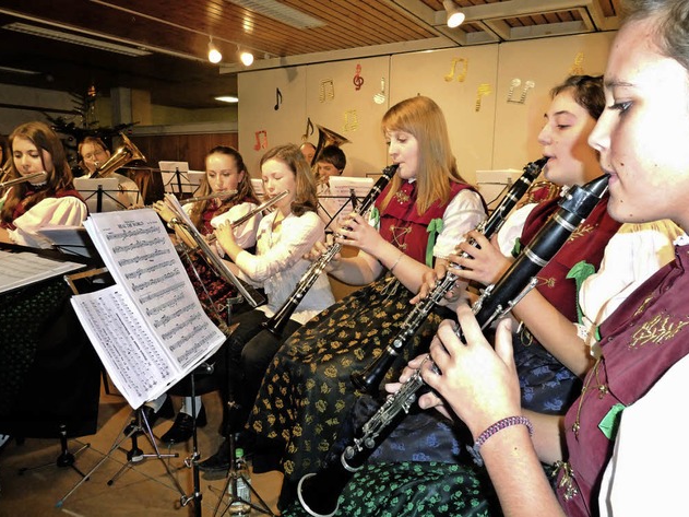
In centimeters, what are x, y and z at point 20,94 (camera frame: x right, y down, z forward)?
(-699, -353, 1045)

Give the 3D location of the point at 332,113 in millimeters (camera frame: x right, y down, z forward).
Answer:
(-172, -2084, 6957)

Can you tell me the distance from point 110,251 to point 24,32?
6951 millimetres

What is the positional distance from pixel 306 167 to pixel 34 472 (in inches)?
81.0

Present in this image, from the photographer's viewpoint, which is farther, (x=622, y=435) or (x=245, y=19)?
(x=245, y=19)

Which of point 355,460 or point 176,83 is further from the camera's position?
point 176,83

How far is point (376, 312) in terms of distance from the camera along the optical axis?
82.8 inches

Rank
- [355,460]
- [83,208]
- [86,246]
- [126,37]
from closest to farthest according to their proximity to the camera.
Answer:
[355,460], [86,246], [83,208], [126,37]

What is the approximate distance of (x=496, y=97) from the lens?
5.70 meters

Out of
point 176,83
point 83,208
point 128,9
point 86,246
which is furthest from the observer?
point 176,83

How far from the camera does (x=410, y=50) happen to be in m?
6.19

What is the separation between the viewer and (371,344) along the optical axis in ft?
6.26

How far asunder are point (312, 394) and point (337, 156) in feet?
12.4

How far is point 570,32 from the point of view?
5.20 meters

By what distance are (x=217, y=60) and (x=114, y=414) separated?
5019mm

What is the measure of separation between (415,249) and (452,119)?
13.9ft

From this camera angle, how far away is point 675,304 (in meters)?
0.68

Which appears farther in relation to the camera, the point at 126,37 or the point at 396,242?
the point at 126,37

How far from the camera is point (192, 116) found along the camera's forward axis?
1421 cm

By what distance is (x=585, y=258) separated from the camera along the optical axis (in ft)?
4.80

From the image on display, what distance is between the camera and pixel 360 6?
4.89 metres

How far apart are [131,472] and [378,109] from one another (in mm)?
5419

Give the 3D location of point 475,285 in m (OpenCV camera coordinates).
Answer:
(0.63, 0.13, 2.32)
